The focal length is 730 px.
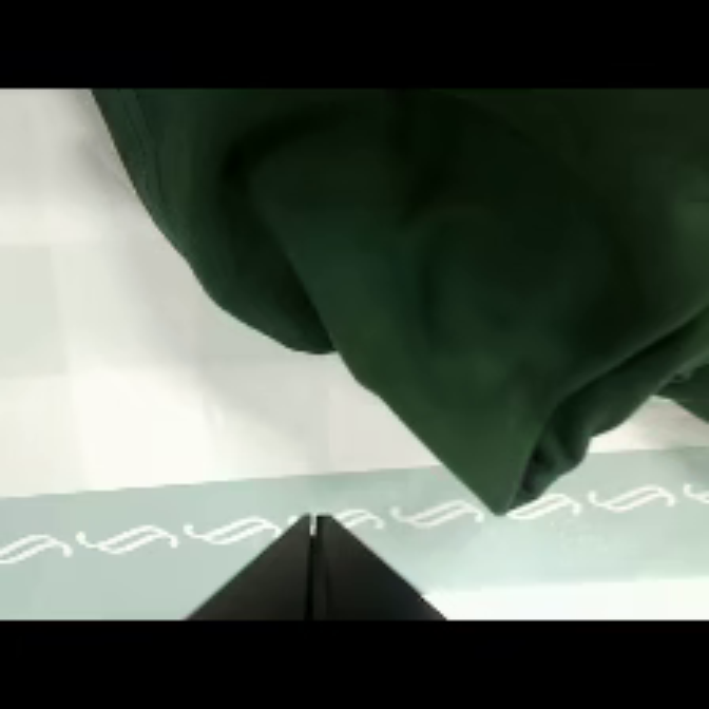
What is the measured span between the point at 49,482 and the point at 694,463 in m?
0.236

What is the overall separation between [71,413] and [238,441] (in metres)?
0.057

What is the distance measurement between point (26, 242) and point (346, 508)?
0.459 ft

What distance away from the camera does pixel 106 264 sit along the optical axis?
0.226 meters

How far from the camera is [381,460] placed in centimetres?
26.0

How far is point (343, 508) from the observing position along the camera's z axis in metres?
0.265

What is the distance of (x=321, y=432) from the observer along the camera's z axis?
254 mm

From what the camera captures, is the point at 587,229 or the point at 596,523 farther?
the point at 596,523

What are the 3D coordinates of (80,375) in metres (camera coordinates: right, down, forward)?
(-0.074, -0.006, 0.238)

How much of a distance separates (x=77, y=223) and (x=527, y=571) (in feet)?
0.677

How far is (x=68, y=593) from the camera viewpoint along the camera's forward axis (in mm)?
262

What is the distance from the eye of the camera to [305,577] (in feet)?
0.529

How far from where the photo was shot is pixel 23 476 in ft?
0.810

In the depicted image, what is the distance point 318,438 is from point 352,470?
0.059ft

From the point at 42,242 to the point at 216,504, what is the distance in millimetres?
106

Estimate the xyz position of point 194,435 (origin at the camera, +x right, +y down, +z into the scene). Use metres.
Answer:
(-0.039, 0.014, 0.249)

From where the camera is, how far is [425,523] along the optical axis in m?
0.271

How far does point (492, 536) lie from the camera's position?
0.905ft

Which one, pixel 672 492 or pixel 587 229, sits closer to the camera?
pixel 587 229

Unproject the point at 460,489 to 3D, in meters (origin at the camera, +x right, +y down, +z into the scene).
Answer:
(0.057, 0.035, 0.269)
